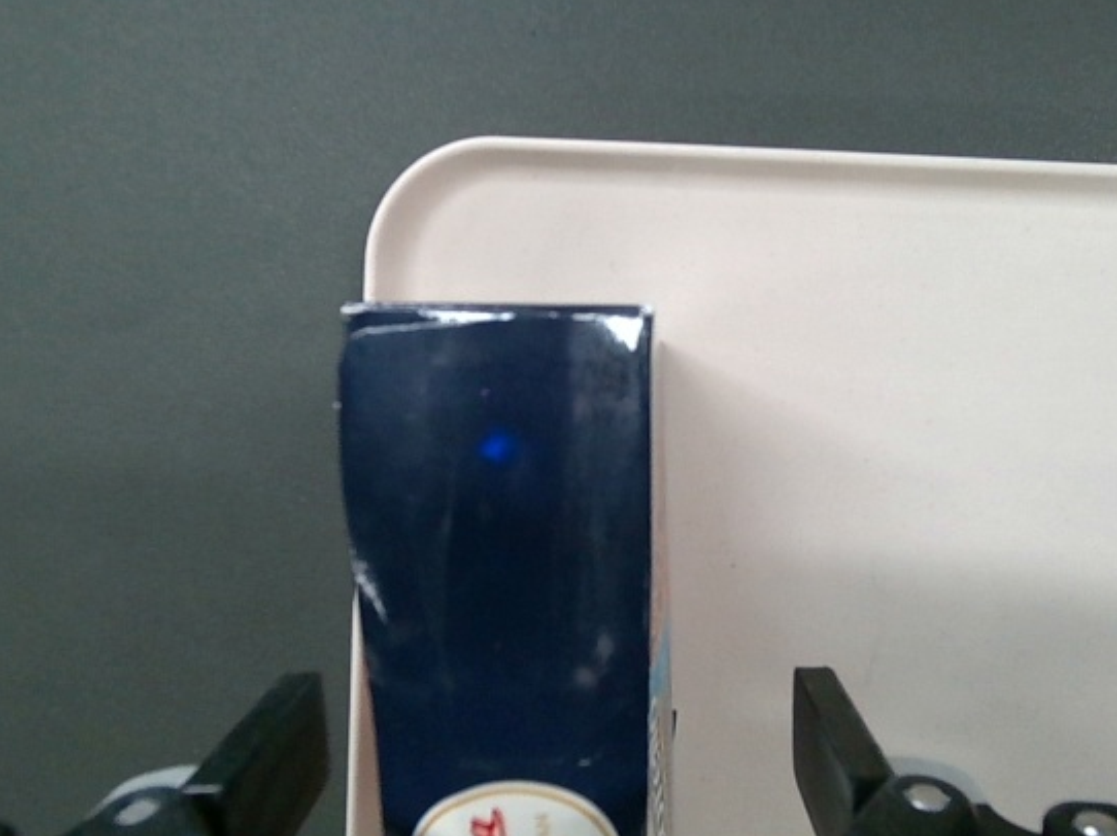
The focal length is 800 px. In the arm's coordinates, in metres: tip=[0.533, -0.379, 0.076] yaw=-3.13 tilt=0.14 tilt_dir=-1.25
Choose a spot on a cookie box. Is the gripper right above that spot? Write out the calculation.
Cookie box: pixel (503, 587)
Spot straight below the gripper: (552, 670)
Error right in the image ≈ -0.004 m
Error up in the image ≈ 0.025 m
Image right, in the arm's axes = (cos(yaw), sin(yaw)) = (cos(-3.13), sin(-3.13)) = (-1.000, -0.012)
Image up, in the arm's axes = (-sin(yaw), cos(yaw)) = (0.012, -1.000)
Move = error right × image right + error up × image up = -0.004 × (-1.000, -0.012) + 0.025 × (0.012, -1.000) = (0.004, -0.025) m
Target = tip + move = (0.533, -0.379) + (0.004, -0.025) = (0.537, -0.404) m
Distance to move = √(0.004² + (-0.025)²) = 0.025 m
Lined up (within 0.02 m)? 0.025 ≥ 0.02, so no
